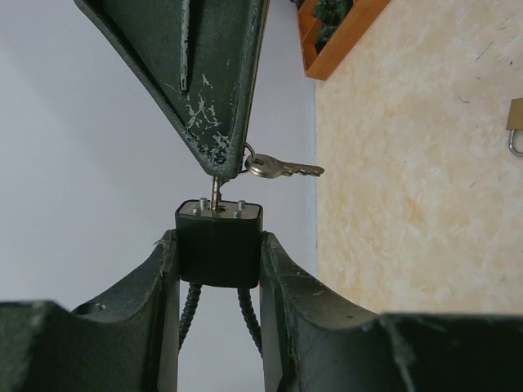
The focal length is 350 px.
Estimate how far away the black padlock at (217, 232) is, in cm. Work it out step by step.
Physical span ≈ 3.2 cm
Edge pixels: (215, 286), (219, 202)
Apparent span = √((219 − 215)² + (286 − 202)²) = 84 px
Depth = focal length × physical span ÷ apparent span = 350 × 3.2 ÷ 84 = 13.3 cm
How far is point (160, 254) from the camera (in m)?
0.113
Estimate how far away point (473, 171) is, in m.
0.399
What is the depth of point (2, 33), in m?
0.646
